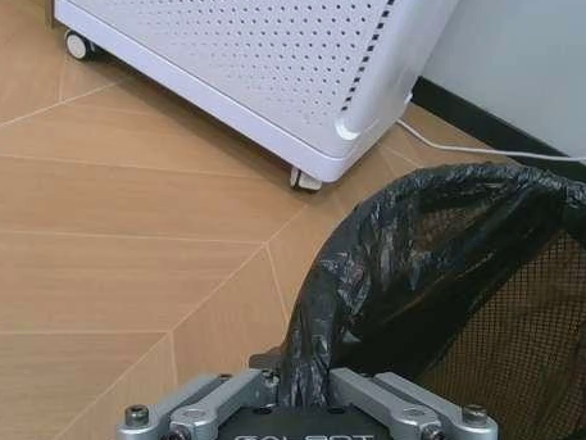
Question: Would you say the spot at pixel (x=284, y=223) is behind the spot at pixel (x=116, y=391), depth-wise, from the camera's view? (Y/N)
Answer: Y

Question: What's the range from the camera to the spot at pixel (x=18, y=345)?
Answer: 47.5 centimeters

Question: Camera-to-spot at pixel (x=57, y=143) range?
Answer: 70.1 centimeters

